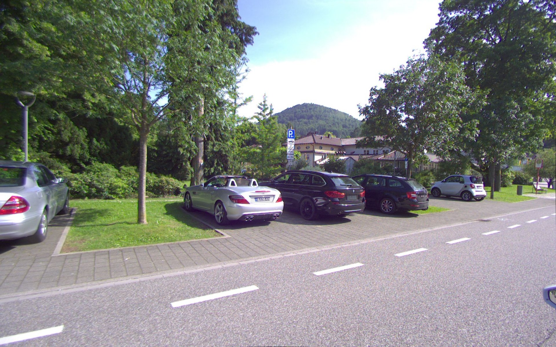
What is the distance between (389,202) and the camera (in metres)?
10.8

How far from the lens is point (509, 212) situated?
1244cm

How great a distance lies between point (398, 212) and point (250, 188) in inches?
255

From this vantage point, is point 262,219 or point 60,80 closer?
point 60,80

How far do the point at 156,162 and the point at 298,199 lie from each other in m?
14.3

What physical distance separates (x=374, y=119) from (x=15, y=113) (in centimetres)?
1602

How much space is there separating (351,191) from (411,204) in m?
3.17

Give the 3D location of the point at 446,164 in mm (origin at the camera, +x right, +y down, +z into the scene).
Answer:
(14378, -948, 24575)

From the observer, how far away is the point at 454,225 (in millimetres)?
8796

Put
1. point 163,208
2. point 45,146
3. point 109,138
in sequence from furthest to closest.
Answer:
point 109,138 > point 45,146 > point 163,208

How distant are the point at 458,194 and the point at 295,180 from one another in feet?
43.5

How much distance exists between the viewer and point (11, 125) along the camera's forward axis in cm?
1193

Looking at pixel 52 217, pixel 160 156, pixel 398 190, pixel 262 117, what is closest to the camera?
pixel 52 217

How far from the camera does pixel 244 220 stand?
8.00 m

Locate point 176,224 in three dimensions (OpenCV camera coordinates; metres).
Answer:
(-2.61, 1.17, 7.16)

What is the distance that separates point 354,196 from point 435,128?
248 inches

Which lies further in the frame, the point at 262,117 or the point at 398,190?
the point at 262,117

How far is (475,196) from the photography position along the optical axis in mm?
18127

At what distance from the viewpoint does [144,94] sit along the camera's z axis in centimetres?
650

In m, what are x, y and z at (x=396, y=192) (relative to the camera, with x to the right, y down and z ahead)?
(4.32, 0.58, 10.56)

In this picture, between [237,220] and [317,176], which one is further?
[317,176]

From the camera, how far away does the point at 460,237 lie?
23.5 feet

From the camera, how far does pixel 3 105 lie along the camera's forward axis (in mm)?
12580
